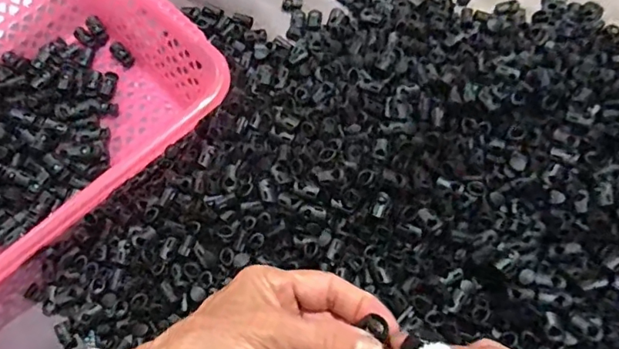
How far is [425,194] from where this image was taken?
409mm

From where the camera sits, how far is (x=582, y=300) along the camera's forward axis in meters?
0.402

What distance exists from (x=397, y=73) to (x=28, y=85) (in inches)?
12.70

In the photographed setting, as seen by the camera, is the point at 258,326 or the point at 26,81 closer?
the point at 258,326

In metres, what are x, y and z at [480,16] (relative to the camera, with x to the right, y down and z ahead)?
(0.157, -0.150, 0.527)

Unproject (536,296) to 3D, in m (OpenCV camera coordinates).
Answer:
(0.155, 0.087, 0.399)

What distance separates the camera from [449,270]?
41.2 cm

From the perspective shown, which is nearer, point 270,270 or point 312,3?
point 270,270

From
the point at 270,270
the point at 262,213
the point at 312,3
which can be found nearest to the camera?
the point at 270,270

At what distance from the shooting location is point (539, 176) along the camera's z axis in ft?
1.439

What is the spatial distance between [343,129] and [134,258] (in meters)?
0.194

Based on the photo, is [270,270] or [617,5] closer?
[270,270]

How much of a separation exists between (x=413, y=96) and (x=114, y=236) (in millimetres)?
267

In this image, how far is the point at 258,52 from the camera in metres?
0.472

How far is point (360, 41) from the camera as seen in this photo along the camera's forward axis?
1.564 feet

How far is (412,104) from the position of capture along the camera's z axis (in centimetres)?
43.9

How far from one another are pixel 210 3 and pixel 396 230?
280 mm

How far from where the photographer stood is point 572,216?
0.429 m

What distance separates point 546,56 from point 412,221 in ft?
0.651

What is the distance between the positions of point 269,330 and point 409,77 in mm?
279

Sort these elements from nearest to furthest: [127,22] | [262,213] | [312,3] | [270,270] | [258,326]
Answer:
[258,326] → [270,270] → [262,213] → [127,22] → [312,3]

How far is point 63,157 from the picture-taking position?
414 mm

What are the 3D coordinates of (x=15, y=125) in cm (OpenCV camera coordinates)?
(-25.3, -4.2, 40.9)
